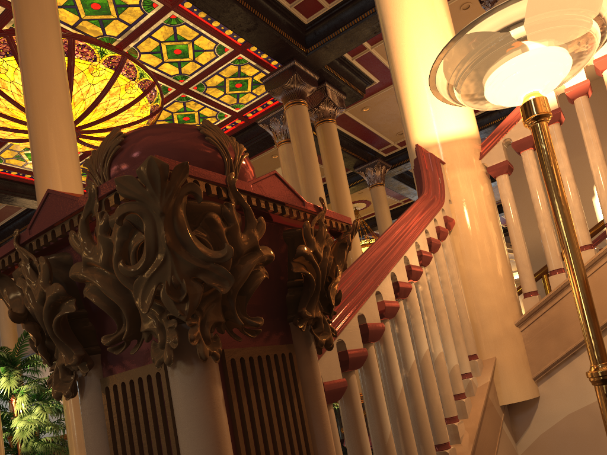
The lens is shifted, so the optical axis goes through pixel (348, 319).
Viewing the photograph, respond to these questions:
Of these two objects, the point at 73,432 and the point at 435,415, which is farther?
the point at 73,432

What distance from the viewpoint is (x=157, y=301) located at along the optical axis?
69 cm

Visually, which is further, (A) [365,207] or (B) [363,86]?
(A) [365,207]

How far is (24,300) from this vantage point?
817 mm

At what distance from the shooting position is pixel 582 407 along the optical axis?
221cm

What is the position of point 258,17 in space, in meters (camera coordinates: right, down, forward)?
(-1.16, -3.89, 6.63)

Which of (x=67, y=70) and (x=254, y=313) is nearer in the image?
(x=254, y=313)

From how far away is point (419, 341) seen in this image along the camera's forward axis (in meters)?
1.75

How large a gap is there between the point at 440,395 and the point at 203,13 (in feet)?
22.5

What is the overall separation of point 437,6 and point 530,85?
48.3 inches

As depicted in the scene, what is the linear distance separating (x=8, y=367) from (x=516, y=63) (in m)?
4.20

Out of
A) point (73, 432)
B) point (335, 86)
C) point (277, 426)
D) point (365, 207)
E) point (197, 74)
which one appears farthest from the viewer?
point (365, 207)

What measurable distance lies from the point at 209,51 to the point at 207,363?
8009 millimetres

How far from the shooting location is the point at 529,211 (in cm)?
1171

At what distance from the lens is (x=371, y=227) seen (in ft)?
56.0

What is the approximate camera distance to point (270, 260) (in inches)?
30.9

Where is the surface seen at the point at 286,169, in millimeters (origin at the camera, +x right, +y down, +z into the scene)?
(-1032, -2565, 8836)

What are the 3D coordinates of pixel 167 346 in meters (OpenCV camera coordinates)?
(-0.23, 0.04, 0.69)

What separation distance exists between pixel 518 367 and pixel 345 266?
150cm

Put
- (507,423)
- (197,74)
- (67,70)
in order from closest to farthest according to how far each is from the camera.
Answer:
(507,423), (67,70), (197,74)

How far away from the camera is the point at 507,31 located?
141cm

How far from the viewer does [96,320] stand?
81cm

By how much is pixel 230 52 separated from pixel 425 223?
694 cm
